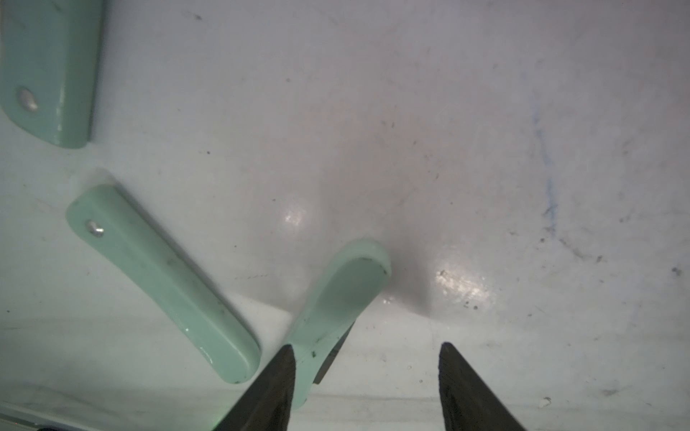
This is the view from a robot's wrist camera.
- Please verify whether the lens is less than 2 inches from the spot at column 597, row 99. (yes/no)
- No
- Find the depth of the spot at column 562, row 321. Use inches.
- I'd estimate 4.1 inches.
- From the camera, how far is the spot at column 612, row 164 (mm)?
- 79 millimetres or so.
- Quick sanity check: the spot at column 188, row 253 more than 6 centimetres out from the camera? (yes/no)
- Yes
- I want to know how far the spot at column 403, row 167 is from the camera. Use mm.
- Depth: 83 millimetres.
